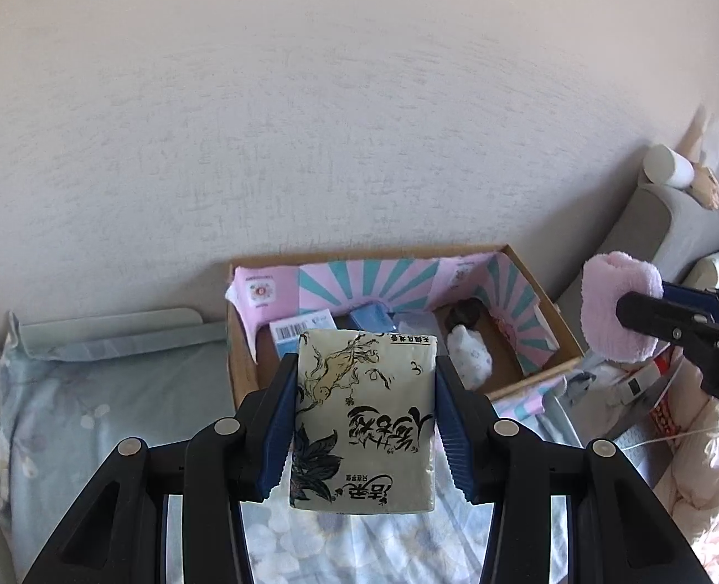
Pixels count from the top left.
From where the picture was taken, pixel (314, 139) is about 0.245 meters away.
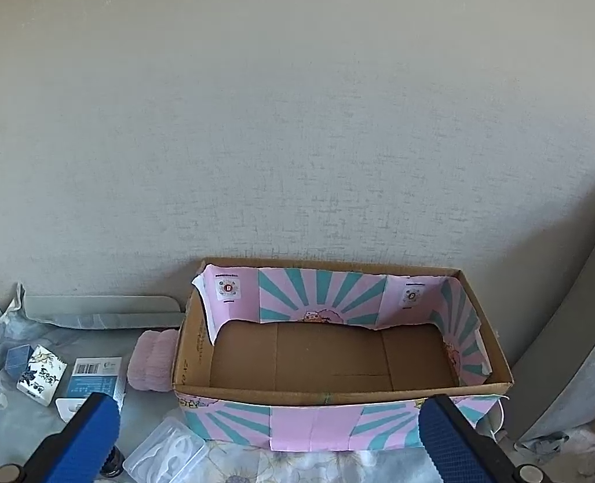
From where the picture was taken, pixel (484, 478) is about 0.060 meters away.
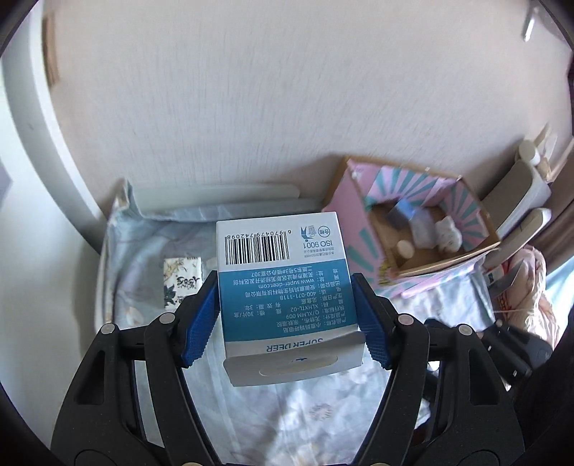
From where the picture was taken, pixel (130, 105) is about 0.162 meters away.
